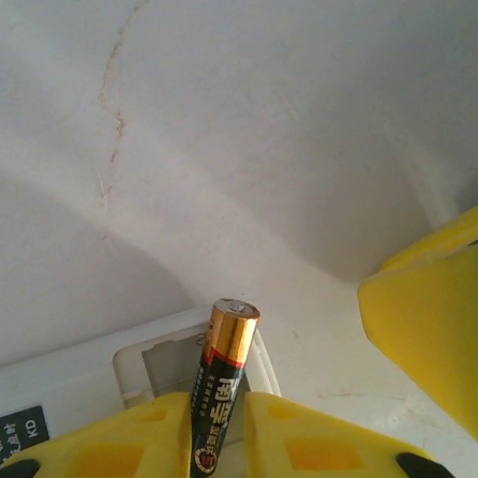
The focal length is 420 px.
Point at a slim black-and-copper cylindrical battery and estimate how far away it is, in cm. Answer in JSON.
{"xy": [235, 318], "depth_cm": 8.7}
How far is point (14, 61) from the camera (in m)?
0.110
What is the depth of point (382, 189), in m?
0.123
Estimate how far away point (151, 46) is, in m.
0.116
